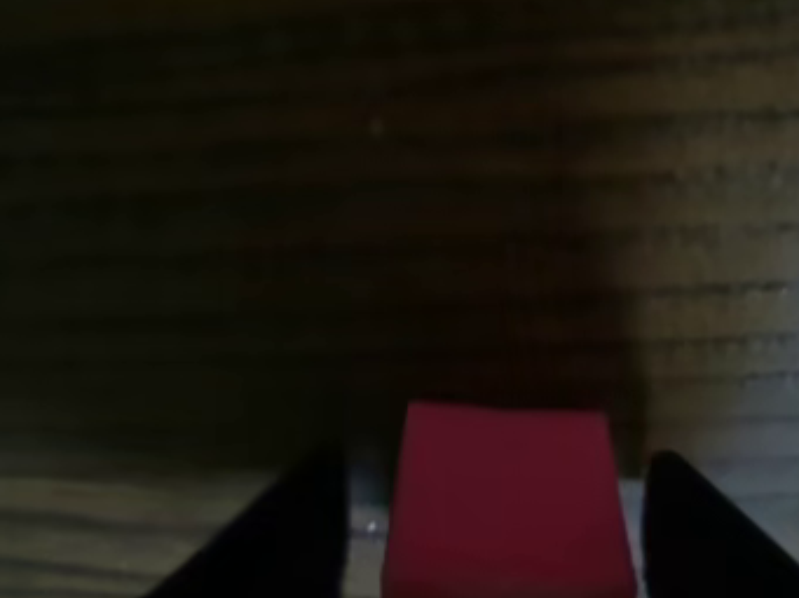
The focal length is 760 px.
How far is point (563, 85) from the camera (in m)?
0.080
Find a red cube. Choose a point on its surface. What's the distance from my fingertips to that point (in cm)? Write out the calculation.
Where the fingertips would meet: at (486, 494), depth ≈ 9.6 cm
Red cube: at (509, 552), depth ≈ 7.6 cm
Ahead = object depth − fingertip depth = 7.6 − 9.6 = -2.0 cm
Right of the fingertips ≈ 0.2 cm
Down from the fingertips ≈ -0.2 cm
Straight-line distance = √(ahead² + right² + down²) = √((-2.0)² + 0.2² + (-0.2)²) = 2.0 cm
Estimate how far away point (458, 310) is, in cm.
9.2
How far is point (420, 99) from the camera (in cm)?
8.1
